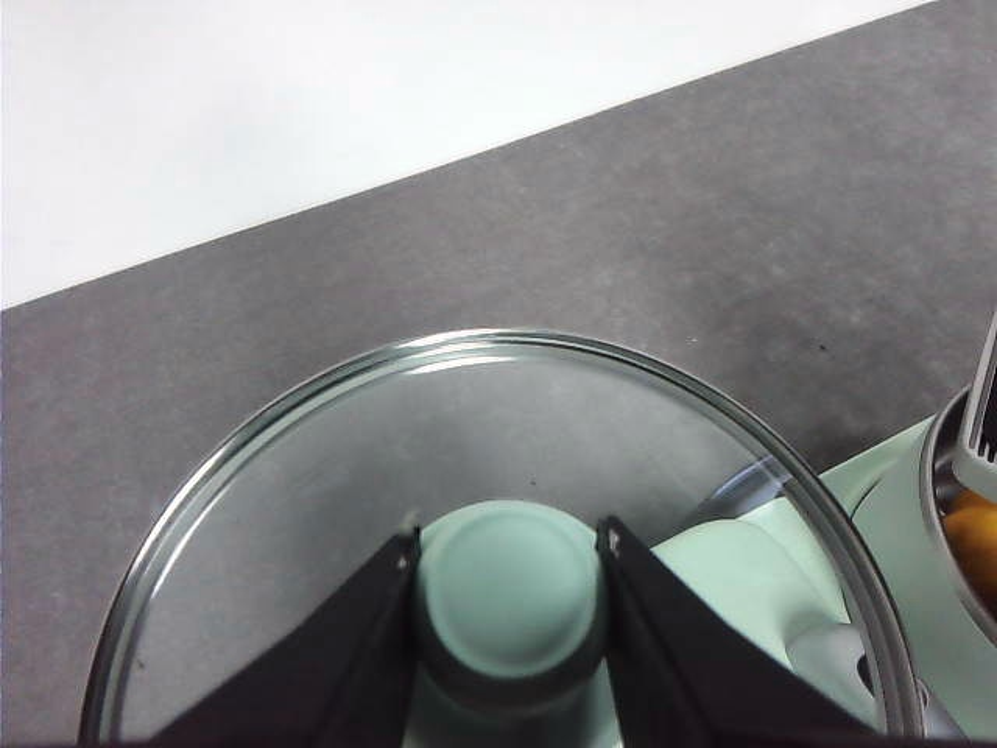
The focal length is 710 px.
how wide would u say the mint-green knob is
(Unit: metres) Reply in plain English.
That'd be about 0.027 m.

